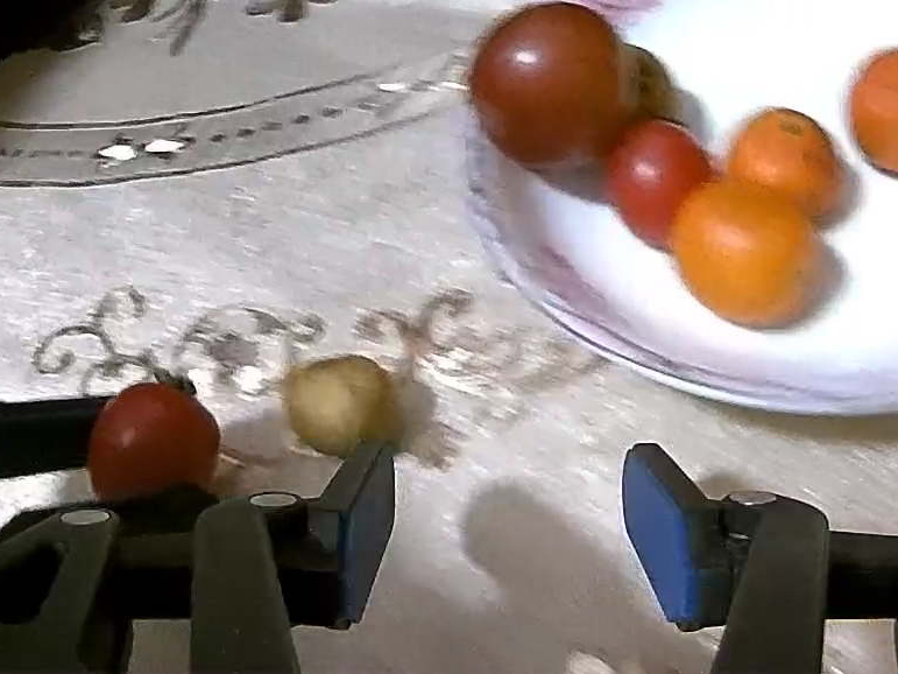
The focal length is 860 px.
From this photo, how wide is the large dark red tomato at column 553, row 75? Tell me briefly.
About 4.0 cm, judging by the image.

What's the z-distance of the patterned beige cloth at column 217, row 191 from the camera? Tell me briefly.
Around 26.8 cm.

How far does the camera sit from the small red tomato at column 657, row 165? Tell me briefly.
Maybe 20.4 cm.

